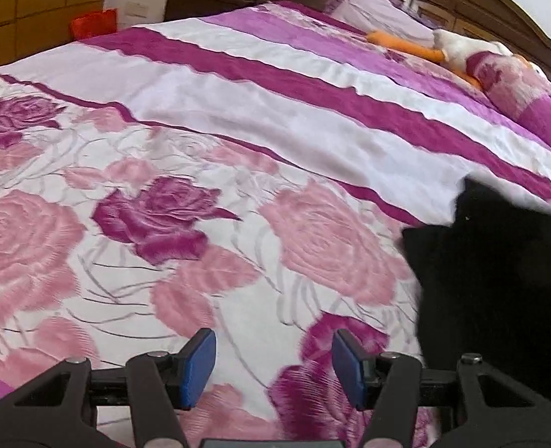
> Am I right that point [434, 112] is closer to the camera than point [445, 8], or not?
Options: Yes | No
Yes
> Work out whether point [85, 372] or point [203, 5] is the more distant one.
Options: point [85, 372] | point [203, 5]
point [203, 5]
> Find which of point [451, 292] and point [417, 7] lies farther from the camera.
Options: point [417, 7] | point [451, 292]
point [417, 7]
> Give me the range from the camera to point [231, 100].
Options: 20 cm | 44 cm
44 cm
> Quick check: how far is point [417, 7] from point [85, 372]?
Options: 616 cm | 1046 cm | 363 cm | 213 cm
213 cm
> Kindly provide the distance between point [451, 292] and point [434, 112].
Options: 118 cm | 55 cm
55 cm
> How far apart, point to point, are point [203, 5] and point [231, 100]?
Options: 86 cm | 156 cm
156 cm
